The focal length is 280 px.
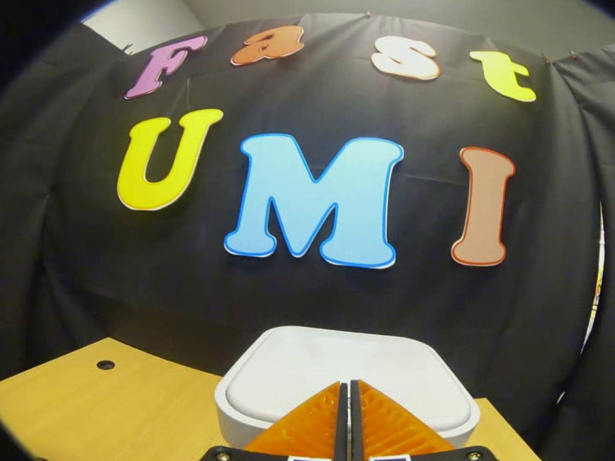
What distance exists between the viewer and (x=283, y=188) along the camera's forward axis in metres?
0.541

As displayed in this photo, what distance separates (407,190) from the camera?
0.511 meters

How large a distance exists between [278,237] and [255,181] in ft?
0.471

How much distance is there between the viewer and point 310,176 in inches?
21.03

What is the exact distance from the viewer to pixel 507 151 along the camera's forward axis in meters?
0.496

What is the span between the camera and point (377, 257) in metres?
0.500

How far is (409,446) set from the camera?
0.063m

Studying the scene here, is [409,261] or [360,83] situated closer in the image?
[409,261]

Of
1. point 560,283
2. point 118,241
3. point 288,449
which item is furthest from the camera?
point 118,241

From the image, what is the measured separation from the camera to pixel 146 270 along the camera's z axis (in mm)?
595

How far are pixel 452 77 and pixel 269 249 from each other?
0.682 m

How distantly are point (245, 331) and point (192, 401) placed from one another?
0.232 meters

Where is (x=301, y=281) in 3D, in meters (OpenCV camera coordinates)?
(-0.013, 0.116, 0.533)

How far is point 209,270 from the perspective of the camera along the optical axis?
56.8 cm

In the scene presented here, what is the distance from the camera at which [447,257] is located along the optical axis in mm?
505

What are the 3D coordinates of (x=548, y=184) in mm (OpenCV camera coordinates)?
(592, -168, 475)

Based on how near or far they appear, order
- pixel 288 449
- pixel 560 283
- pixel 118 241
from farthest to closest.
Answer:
pixel 118 241
pixel 560 283
pixel 288 449

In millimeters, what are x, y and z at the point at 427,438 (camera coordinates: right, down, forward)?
(43, 90, 66)

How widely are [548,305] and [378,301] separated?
1.492ft

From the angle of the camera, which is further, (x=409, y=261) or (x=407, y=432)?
(x=409, y=261)

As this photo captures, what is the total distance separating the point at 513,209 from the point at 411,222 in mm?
274

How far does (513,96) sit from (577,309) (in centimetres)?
67.8

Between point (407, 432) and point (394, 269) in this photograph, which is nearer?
point (407, 432)
